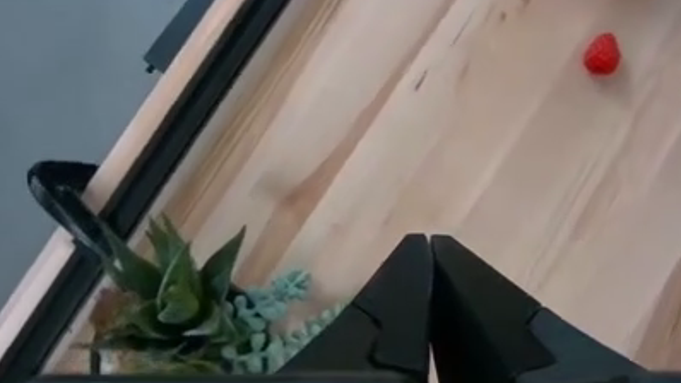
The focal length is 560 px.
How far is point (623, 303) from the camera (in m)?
0.363
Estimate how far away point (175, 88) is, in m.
0.377
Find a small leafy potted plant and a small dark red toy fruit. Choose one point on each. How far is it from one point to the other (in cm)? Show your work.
Small leafy potted plant: at (183, 324), depth ≈ 28.7 cm
Small dark red toy fruit: at (601, 53), depth ≈ 36.2 cm
Difference in the image plane ≈ 29.1 cm
Depth difference = 36.2 - 28.7 = 7.5 cm
Total distance = √(difference in the image plane² + depth difference²) = √(29.1² + 7.5²) = 30.1 cm
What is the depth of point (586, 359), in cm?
6.0
